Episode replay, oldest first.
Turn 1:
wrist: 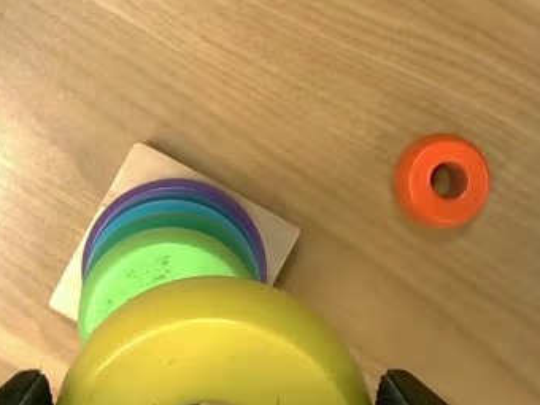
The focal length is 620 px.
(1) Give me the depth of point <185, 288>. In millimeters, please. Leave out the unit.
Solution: 92
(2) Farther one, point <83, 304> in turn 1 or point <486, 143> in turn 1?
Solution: point <486, 143> in turn 1
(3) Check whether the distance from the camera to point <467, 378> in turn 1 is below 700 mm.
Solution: yes
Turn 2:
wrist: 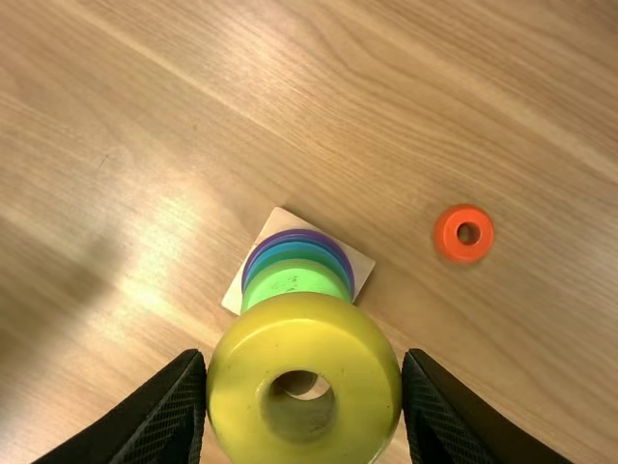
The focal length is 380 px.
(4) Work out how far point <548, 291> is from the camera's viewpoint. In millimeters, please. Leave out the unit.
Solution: 292
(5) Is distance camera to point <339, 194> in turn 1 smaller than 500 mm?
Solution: yes
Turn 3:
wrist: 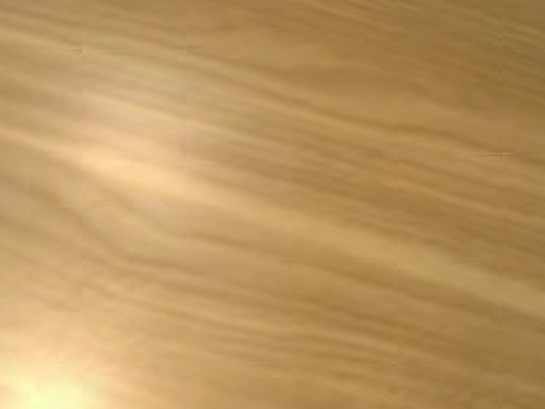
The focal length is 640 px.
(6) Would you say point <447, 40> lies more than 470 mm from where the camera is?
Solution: no
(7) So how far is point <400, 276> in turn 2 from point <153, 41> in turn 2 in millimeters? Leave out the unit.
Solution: 266
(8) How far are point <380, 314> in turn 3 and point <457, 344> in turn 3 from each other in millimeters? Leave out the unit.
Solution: 37
